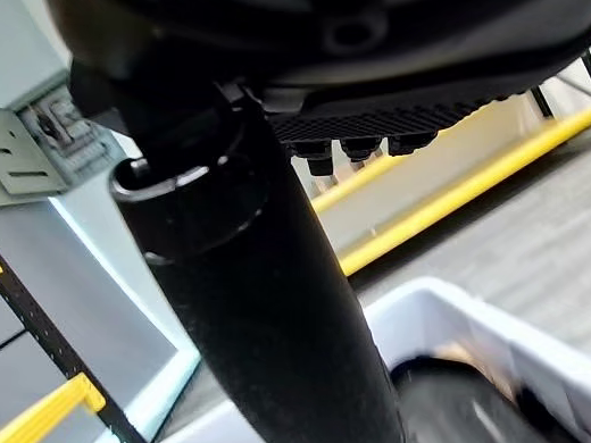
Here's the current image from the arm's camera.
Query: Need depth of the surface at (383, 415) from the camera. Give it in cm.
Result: Looks like 8.1 centimeters.
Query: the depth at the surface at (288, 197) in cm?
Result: Close to 6.1 centimeters.
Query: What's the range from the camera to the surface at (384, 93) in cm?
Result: That's 6.0 centimeters.
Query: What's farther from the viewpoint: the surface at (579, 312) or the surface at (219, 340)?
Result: The surface at (579, 312), it's more distant.
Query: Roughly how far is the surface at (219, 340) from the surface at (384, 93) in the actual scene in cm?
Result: About 5.4 centimeters apart.
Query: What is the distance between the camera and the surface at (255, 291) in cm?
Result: 6.1 centimeters.
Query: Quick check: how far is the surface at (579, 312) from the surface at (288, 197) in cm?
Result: 100.4 centimeters or so.
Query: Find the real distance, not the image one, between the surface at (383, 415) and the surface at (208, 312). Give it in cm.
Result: Close to 5.2 centimeters.
